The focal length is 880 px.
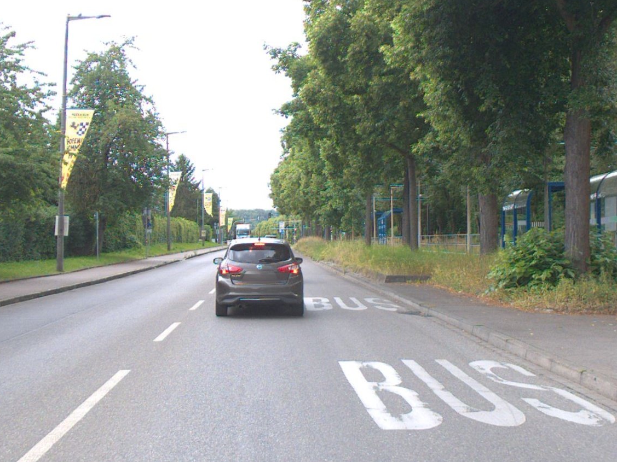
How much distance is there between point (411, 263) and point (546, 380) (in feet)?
64.0

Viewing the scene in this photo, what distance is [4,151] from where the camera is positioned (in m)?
28.1

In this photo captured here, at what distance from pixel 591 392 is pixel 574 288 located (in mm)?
8990

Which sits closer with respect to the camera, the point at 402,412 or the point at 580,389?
the point at 402,412

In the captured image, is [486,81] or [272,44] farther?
[272,44]

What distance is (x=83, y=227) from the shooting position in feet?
182

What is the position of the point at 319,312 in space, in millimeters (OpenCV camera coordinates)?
(231, 1614, 18337)

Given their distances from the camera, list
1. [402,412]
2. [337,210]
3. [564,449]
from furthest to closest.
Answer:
[337,210] → [402,412] → [564,449]

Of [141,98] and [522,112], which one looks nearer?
[522,112]

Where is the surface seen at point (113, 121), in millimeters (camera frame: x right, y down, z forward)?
(-11824, -6353, 53135)

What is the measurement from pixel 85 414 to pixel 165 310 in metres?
11.4

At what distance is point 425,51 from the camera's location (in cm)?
1834

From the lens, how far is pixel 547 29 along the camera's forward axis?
853 inches

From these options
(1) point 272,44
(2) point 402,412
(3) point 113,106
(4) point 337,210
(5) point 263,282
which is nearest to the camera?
(2) point 402,412

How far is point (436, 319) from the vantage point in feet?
55.9

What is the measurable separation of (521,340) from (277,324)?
4.89 metres

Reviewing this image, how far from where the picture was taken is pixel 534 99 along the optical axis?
19462 mm

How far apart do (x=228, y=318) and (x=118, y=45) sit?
1793 inches

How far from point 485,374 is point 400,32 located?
11090 mm

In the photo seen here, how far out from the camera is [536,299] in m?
18.2

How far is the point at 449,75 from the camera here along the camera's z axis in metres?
18.8

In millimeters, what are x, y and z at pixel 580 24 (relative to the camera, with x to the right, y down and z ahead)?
(5586, -4056, 18461)

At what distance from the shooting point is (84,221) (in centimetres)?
5626
